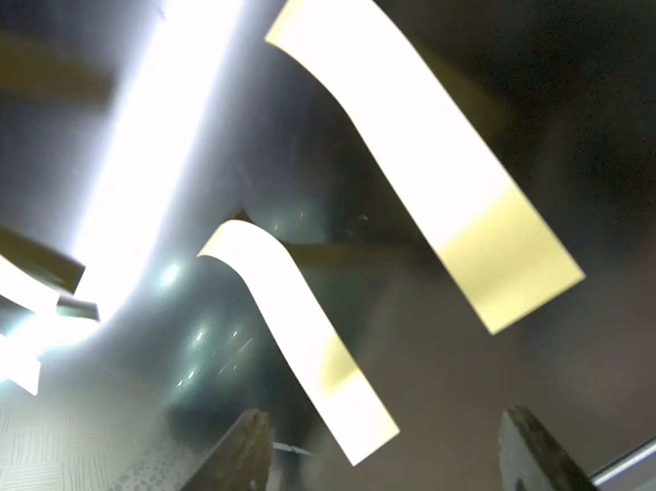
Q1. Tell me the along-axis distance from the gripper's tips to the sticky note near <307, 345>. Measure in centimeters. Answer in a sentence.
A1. Depth-wise, along the approach, the sticky note near <307, 345> lies in front of the fingers by 1.8 cm.

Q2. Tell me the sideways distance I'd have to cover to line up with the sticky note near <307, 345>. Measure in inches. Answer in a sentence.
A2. The off-center distance of the sticky note near <307, 345> from the gripper centerline is 0.8 in left.

